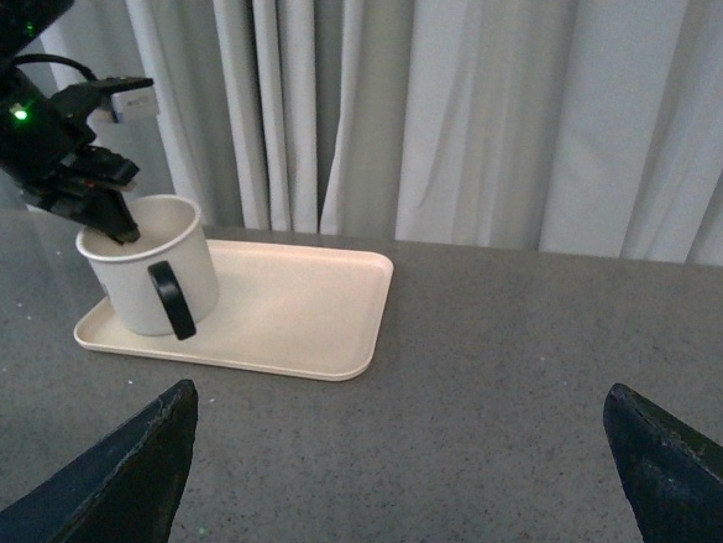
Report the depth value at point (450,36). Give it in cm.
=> It's roughly 51.3 centimeters from the lens.
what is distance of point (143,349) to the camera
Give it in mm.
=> 474 millimeters, roughly.
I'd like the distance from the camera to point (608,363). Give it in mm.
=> About 466 millimeters.
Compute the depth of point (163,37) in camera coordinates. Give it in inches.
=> 23.5 inches from the camera.
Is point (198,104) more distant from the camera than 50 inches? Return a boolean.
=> False
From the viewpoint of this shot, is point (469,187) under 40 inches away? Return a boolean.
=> True
